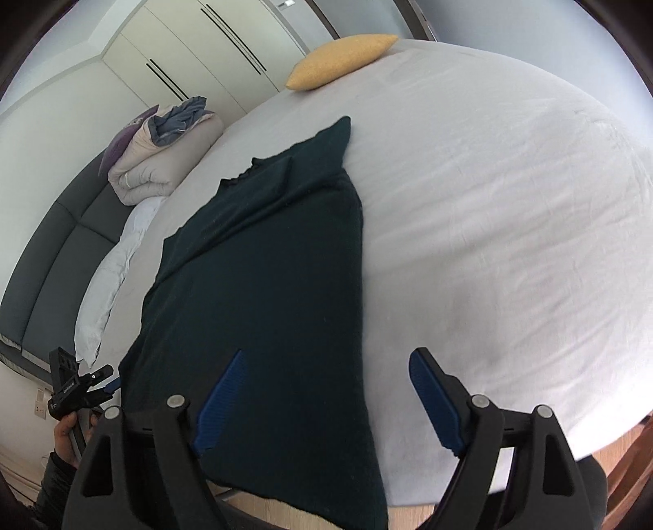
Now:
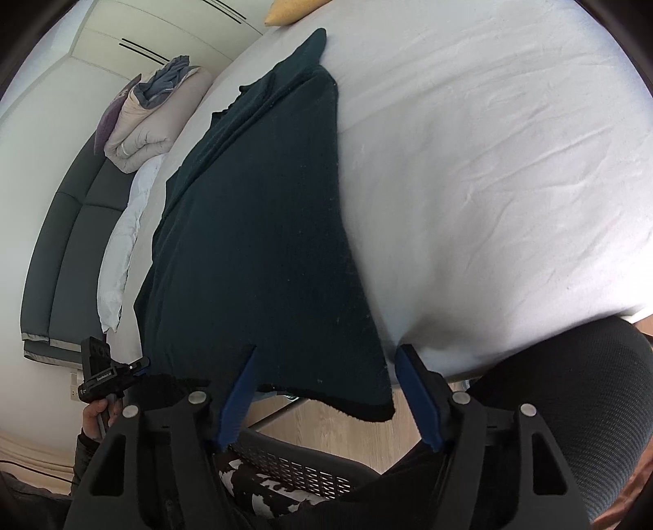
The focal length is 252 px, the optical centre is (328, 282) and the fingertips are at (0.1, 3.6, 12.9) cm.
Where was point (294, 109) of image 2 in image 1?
[314, 226]
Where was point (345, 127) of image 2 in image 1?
[369, 274]
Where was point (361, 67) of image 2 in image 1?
[389, 189]
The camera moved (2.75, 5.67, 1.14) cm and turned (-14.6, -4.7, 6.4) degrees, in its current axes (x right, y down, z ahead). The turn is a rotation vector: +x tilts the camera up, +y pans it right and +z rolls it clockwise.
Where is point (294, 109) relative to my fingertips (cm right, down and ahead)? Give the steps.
Match in image 1: (314, 226)
Lens distortion: too large to triangulate
Depth: about 19.5 cm
Right of the camera: about -3.1 cm
Down from the camera: about -16.2 cm
Offset = (right, down, depth) - fingertips = (-3.1, -16.2, 19.5) - (0.1, 3.6, 12.9) = (-3.2, -19.8, 6.6) cm
Would the fingertips close on that exact spot? no
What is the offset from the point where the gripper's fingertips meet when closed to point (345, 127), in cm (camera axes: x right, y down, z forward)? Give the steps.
Match in image 1: (369, 274)
Lens distortion: too large to triangulate
Depth: about 14.6 cm
Right of the camera: about 1.2 cm
Down from the camera: about -10.4 cm
Offset = (right, down, depth) - fingertips = (1.2, -10.4, 14.6) - (0.1, 3.6, 12.9) = (1.1, -14.0, 1.7) cm
Would the fingertips close on that exact spot? no
